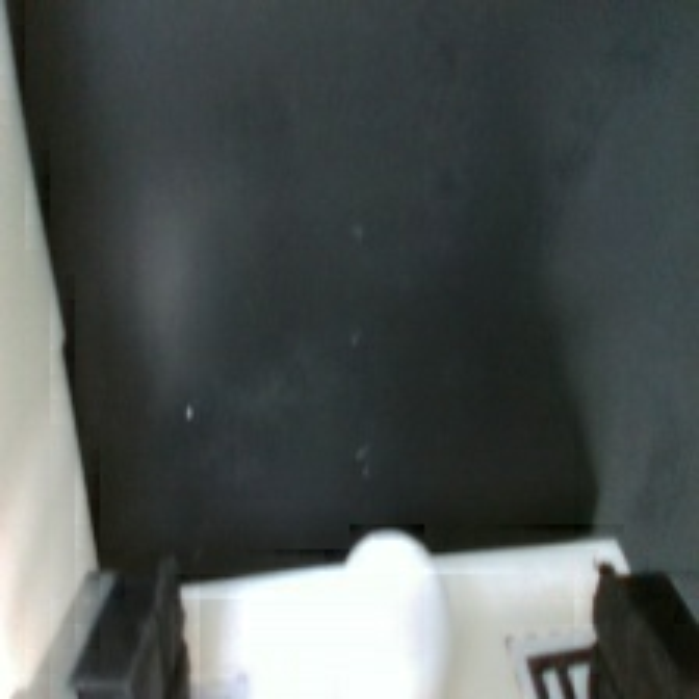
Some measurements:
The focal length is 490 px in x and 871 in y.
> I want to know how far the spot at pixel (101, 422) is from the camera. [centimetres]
9.3 centimetres
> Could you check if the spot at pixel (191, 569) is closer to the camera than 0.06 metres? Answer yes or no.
no
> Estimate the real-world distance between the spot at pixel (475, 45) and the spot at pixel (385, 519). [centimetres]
5.7 centimetres
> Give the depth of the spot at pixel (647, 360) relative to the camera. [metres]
0.103 metres
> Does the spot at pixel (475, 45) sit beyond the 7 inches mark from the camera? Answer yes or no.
no
